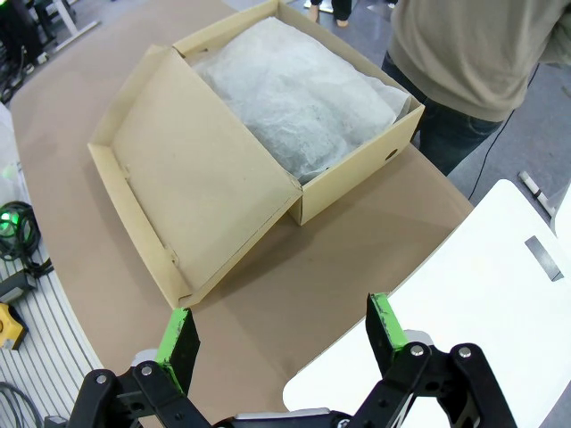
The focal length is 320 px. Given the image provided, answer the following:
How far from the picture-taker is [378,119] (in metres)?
0.389

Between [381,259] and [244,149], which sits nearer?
[244,149]

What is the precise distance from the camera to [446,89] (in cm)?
55.2

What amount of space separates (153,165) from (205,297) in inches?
8.28

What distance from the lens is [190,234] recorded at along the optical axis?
43.0 cm

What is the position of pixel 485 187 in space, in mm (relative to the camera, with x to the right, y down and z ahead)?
(1040, -173, 1453)

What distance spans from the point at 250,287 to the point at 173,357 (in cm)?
32.3

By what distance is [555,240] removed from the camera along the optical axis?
292 millimetres

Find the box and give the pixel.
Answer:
[360, 174]

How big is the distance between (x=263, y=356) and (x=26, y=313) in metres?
0.575

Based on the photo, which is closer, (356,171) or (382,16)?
(356,171)

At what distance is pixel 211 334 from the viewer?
0.402 m

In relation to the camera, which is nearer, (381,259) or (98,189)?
(381,259)

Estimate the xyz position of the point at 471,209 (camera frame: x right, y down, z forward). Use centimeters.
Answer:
(29.5, -1.9, 45.6)

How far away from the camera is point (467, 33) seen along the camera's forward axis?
0.418m

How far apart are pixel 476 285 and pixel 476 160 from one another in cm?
143.2

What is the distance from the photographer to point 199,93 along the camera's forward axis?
40.5 cm

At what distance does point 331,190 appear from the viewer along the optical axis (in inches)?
16.09
